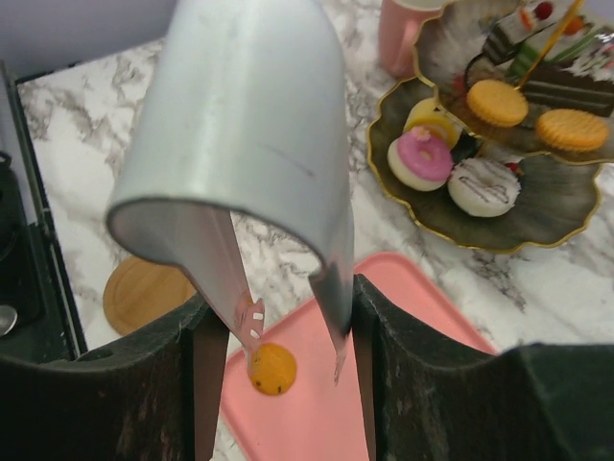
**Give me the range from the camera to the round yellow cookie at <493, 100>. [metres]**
Approximately 0.301 m.

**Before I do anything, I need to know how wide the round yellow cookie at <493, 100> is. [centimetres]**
Approximately 4.8 cm.

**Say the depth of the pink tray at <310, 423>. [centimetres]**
Approximately 31.2 cm.

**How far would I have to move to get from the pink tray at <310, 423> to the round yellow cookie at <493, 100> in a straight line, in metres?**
Approximately 0.304 m.

